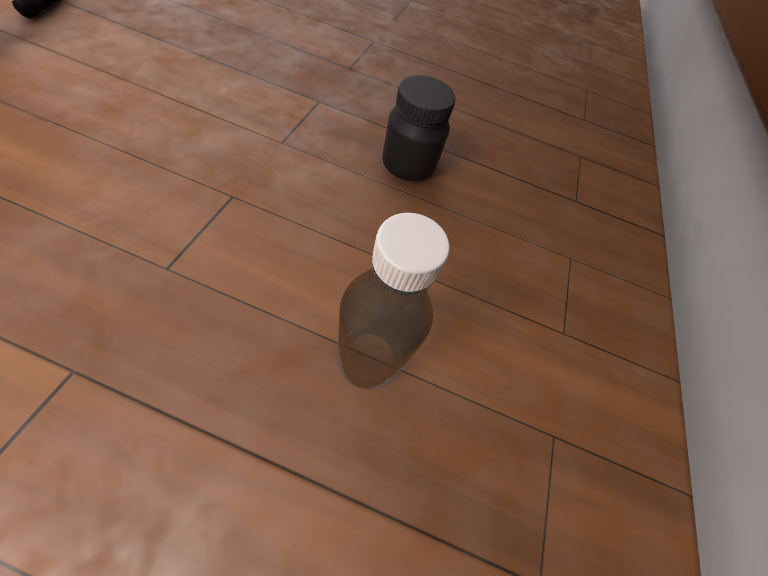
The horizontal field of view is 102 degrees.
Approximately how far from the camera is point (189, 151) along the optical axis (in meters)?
0.352

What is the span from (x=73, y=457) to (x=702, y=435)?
1.894ft

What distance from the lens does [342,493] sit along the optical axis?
0.223 m

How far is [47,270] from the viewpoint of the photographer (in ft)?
0.874

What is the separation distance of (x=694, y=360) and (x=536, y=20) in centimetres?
72.0

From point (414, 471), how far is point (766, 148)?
597mm

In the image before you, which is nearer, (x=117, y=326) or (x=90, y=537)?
(x=90, y=537)

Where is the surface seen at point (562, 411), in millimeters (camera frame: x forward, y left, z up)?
(275, -157, -109)

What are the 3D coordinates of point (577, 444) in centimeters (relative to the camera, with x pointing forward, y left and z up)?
(26.3, -16.3, -13.2)

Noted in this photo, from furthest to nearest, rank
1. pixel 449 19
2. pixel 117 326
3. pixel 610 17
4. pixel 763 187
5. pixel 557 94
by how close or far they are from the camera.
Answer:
pixel 610 17 > pixel 449 19 > pixel 557 94 > pixel 763 187 > pixel 117 326

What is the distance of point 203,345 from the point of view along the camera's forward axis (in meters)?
0.256

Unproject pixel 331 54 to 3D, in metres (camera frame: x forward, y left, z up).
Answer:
(0.487, 0.082, 0.365)

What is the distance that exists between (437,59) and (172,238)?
0.504 metres

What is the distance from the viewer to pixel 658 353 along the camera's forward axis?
1.042 ft

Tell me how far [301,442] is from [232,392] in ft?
0.219

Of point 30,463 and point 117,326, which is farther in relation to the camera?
point 117,326

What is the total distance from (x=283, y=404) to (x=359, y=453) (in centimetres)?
7.0

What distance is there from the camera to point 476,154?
1.392 ft

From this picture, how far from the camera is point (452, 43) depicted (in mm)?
562

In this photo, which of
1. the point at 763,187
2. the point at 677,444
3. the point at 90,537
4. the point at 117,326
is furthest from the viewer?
the point at 763,187

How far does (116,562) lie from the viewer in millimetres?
190

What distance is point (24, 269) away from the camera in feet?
0.866

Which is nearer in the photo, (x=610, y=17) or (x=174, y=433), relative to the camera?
(x=174, y=433)
